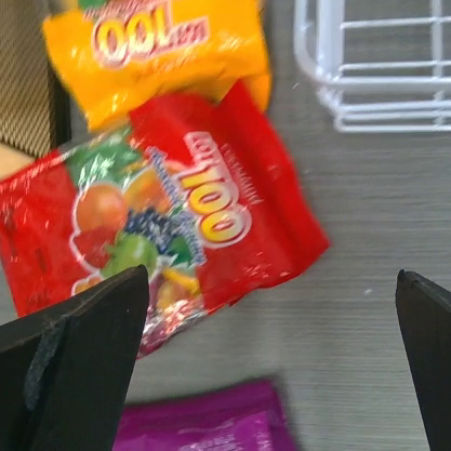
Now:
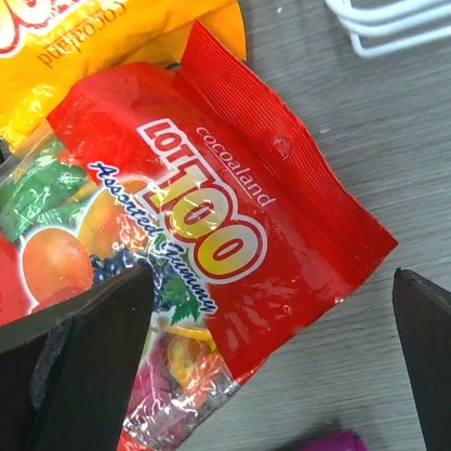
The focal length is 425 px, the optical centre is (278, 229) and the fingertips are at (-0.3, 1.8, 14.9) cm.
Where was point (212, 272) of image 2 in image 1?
[208, 237]
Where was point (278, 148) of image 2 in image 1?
[271, 172]
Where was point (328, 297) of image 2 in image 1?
[280, 273]
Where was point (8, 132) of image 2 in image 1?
[92, 114]
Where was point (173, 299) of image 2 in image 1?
[177, 249]
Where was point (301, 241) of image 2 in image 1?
[271, 232]
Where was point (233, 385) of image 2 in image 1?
[202, 314]
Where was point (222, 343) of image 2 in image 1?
[203, 284]
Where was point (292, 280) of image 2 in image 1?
[259, 255]
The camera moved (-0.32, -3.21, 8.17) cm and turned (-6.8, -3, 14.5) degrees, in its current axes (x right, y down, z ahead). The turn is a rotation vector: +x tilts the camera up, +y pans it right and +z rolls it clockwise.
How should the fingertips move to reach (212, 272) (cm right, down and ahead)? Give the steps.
In image 1: (208, 237)
Lens distortion: small
Without the rotation = (208, 237) rotated by (6.8, 3, -14.5) degrees = (228, 202)
Disparity in y = 202 - 272 = -70 px
Pixels from centre = 202 - 229 = -27 px
Depth = (focal length * move down - pixels from centre * move ahead) / disparity = (425 * (-3.21) - (-27) * 8.17) / (-70) = (-1364.25 - (-220.59)) / (-70) = -1143.66 / (-70) = 16.3 cm
Right of the camera = (x - centre x) * depth / focal length = (212 - 278) * 16.3 / 425 = -2.5 cm
Down from the camera = (y - centre y) * depth / focal length = (272 - 229) * 16.3 / 425 = 1.6 cm
Offset = (right, down, depth) - fingertips = (-2.5, 1.6, 16.3) - (-0.3, 1.8, 14.9) = (-2.2, -0.2, 1.4) cm
Would closing now pinch that exact spot? maybe
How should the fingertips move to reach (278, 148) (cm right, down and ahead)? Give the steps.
In image 1: (271, 172)
Lens distortion: small
Without the rotation = (271, 172) rotated by (6.8, 3, -14.5) degrees = (272, 121)
Disparity in y = 121 - 148 = -27 px
Pixels from centre = 121 - 229 = -108 px
Depth = (focal length * move down - pixels from centre * move ahead) / disparity = (425 * (-3.21) - (-108) * 8.17) / (-27) = (-1364.25 - (-882.36)) / (-27) = -481.89 / (-27) = 17.8 cm
Right of the camera = (x - centre x) * depth / focal length = (278 - 278) * 17.8 / 425 = 0.0 cm
Down from the camera = (y - centre y) * depth / focal length = (148 - 229) * 17.8 / 425 = -3.4 cm
Offset = (right, down, depth) - fingertips = (0.0, -3.4, 17.8) - (-0.3, 1.8, 14.9) = (0.3, -5.2, 2.9) cm
Would closing now pinch that exact spot? no
